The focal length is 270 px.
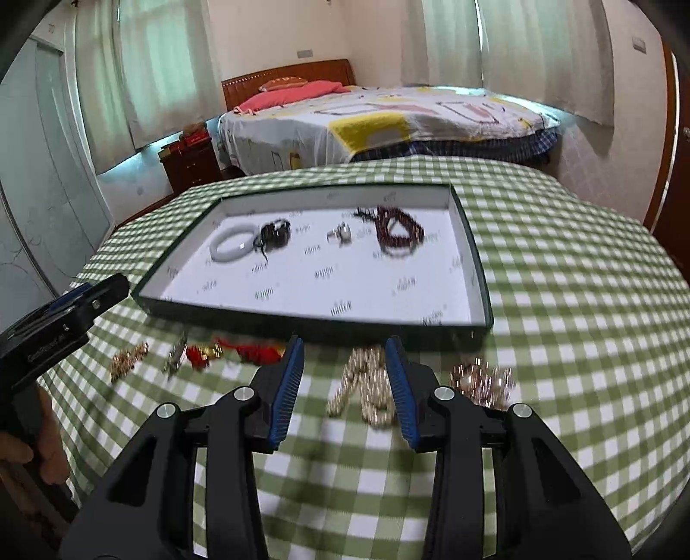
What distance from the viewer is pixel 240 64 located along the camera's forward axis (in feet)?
5.68

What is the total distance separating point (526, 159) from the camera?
97.9 cm

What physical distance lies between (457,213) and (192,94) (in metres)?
2.50

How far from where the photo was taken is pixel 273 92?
1.72 m

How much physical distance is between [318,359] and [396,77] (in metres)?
2.55

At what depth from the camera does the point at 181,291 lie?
0.26 m

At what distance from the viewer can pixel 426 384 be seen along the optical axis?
8.1 cm

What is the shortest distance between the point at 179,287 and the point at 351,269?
0.20 m

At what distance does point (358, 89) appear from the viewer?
2.00m

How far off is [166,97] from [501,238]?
101.75 inches

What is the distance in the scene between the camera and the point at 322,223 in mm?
316

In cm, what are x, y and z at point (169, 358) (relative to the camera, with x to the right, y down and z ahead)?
(-15.7, 7.2, 19.2)

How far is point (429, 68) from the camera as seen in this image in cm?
142.4

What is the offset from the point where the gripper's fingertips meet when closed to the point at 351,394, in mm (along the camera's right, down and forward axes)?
(3, 38, 30)

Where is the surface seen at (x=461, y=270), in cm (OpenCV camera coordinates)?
(10.6, -0.7, 22.6)

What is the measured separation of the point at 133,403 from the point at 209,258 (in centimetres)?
19.7

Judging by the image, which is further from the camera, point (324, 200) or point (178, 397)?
point (324, 200)

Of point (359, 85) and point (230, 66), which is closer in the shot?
point (230, 66)

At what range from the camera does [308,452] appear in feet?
0.44

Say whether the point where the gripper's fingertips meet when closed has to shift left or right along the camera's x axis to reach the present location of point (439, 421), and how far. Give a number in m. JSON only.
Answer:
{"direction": "right", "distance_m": 0.026}

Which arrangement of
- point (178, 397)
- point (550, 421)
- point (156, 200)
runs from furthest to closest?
point (156, 200)
point (178, 397)
point (550, 421)

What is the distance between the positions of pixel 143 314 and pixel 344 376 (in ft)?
0.81

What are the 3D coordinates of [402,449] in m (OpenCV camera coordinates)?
(0.033, 0.099, 0.128)

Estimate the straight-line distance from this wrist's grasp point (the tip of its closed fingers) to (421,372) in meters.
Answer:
0.05

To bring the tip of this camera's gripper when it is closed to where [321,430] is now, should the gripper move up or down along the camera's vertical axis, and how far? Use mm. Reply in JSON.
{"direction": "down", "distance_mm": 57}

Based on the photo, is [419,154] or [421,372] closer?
[421,372]

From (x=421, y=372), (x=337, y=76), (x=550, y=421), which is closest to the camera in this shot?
(x=421, y=372)
